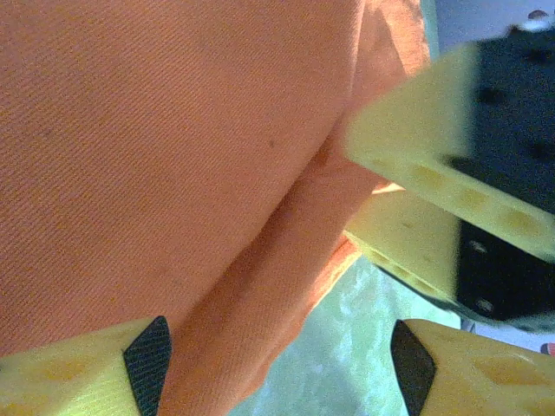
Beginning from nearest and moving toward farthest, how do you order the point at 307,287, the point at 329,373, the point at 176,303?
the point at 176,303 → the point at 307,287 → the point at 329,373

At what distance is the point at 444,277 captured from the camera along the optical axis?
149 mm

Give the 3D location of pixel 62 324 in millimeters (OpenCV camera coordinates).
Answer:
(-69, 38, 109)

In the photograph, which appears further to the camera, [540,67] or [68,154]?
[68,154]

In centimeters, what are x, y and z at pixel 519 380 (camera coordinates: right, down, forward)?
(4.6, 3.3, 6.4)

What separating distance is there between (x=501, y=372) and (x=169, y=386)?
120 millimetres

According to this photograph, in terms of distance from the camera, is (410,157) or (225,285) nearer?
(410,157)

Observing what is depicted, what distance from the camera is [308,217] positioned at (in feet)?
0.623

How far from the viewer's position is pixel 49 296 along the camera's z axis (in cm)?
10.6

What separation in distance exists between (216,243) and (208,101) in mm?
64

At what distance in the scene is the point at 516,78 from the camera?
0.266 ft

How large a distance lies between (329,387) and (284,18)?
0.232 meters

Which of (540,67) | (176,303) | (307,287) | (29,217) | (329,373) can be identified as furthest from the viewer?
(329,373)

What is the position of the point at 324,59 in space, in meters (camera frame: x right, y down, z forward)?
(0.030, -0.095, 0.216)

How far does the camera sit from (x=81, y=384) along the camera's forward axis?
6.2 cm

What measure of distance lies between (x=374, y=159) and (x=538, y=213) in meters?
0.041

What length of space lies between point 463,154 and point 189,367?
0.132 metres

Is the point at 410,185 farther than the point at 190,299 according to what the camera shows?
No

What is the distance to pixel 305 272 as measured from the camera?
0.597 feet

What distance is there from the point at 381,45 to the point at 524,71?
0.759ft

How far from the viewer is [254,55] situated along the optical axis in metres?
0.174

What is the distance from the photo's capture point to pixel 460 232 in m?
0.155

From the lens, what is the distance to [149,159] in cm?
13.2
